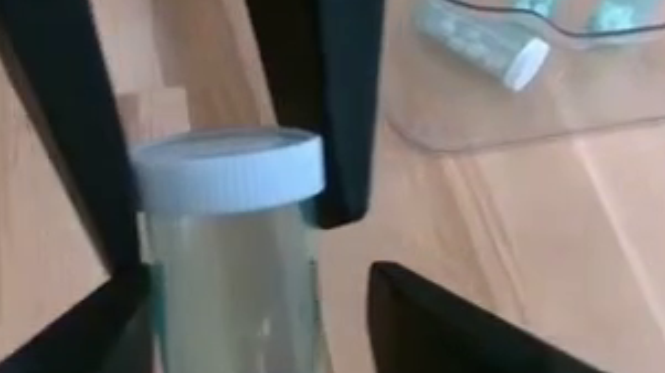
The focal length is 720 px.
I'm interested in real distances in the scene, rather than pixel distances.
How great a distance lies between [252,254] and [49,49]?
39 mm

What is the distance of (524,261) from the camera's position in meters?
0.325

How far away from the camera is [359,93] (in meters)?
0.106

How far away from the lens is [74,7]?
0.299ft

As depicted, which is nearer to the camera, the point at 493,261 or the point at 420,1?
the point at 493,261

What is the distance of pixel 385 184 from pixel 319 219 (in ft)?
0.743

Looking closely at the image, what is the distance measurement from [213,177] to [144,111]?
266 mm

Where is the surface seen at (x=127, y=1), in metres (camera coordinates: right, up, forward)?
(-0.113, 0.102, 0.378)

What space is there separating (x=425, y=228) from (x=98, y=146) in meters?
0.244

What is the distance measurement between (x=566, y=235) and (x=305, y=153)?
258 mm

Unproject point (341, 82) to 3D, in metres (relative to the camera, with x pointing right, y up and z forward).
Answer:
(0.001, 0.015, 0.105)

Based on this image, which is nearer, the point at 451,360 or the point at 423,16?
the point at 451,360

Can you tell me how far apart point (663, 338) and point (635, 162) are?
8.3 cm

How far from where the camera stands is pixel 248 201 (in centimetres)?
9.5

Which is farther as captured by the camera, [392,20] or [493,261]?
[392,20]

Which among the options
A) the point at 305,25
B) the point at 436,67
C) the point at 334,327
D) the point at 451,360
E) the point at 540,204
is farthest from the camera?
the point at 436,67

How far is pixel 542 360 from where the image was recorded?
7.7 cm

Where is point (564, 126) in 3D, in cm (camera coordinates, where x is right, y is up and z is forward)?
(10.7, 2.9, 36.1)

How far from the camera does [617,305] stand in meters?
0.319

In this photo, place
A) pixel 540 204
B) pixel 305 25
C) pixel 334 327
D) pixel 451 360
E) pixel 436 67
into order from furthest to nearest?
pixel 436 67 → pixel 540 204 → pixel 334 327 → pixel 305 25 → pixel 451 360

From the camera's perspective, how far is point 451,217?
1.088ft

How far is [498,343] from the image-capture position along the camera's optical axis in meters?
0.081

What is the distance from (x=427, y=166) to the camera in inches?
13.52
